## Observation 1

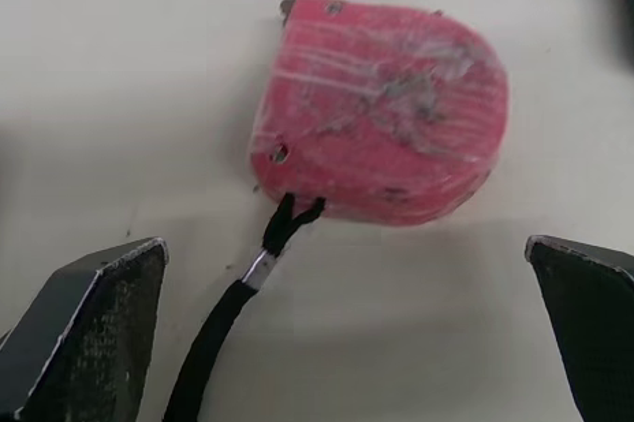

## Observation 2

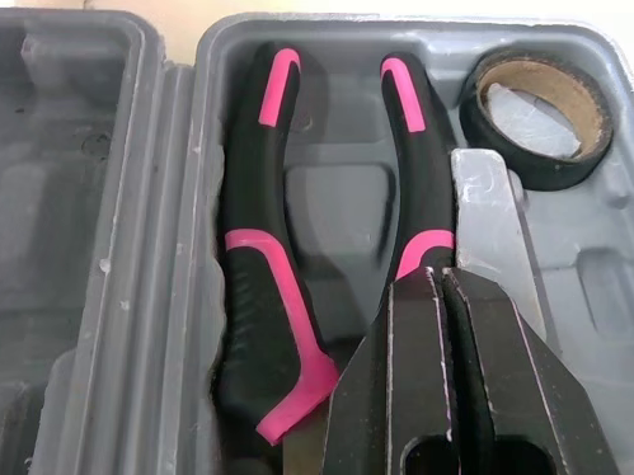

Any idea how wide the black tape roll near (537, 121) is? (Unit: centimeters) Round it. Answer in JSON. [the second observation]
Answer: {"estimate_cm": 4}
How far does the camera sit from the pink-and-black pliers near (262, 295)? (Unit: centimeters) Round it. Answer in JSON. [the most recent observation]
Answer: {"estimate_cm": 10}
